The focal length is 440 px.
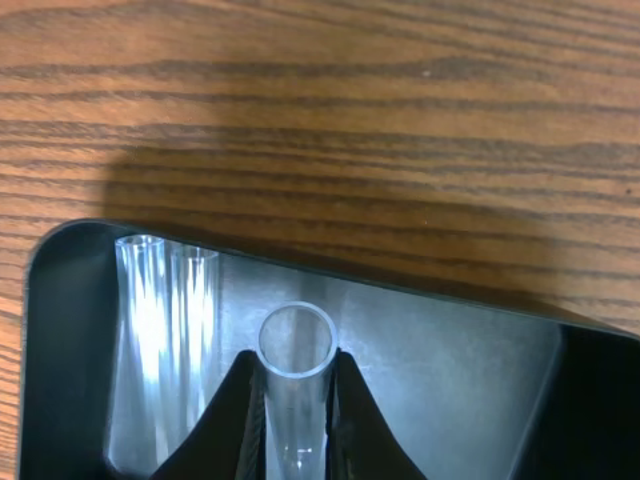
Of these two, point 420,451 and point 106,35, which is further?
point 420,451

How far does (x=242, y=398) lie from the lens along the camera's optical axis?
0.08 metres

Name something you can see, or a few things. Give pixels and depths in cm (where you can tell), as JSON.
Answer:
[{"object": "tray floor", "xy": [458, 387], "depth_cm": 16.8}, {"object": "clear test tube", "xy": [298, 380]}]

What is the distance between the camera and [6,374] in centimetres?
17.5

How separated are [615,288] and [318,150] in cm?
11.8

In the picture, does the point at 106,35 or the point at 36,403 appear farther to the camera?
the point at 106,35

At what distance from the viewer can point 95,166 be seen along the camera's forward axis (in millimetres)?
158

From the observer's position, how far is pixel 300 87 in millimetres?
150

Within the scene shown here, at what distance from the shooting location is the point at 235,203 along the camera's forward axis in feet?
0.52

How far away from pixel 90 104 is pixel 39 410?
0.350ft

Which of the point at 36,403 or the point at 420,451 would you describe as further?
the point at 420,451

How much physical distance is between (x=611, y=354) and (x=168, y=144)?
162 mm

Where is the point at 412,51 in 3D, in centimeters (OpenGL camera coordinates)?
(3.1, 6.3, -14.8)

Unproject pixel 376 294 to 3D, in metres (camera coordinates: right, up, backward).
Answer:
(0.021, -0.020, -0.162)

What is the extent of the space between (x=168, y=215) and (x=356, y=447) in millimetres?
120

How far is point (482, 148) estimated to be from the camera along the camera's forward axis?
0.499 feet

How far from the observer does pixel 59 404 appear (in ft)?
0.46

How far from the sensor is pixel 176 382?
0.554 feet
